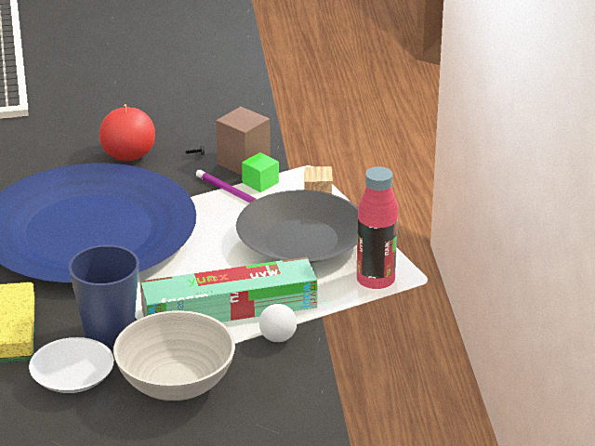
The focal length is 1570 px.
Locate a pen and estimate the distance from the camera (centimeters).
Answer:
[225, 186], 198.4 centimeters

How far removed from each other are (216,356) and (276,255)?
21.3 cm

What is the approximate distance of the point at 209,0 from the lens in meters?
2.458

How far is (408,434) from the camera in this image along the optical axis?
2.541 m

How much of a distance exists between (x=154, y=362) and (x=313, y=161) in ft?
5.251

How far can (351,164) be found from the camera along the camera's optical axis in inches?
127.63

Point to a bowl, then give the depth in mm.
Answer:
[72,364], 1692 mm

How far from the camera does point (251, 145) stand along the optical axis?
2003mm

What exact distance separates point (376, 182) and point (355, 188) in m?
1.425

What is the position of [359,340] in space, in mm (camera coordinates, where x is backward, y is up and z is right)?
(-2748, -206, 108)

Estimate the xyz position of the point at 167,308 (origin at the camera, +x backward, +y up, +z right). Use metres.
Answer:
(-1.730, -0.094, -0.143)

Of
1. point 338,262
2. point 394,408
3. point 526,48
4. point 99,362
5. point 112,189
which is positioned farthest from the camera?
point 394,408

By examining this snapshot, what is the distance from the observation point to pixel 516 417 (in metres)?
2.381

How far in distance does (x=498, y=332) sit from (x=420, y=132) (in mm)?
964

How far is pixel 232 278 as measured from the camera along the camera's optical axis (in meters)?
1.762

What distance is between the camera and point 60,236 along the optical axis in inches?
74.67

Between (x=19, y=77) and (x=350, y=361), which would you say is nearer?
(x=19, y=77)

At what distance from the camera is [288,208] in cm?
193.4

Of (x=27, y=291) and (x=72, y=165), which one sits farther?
(x=72, y=165)
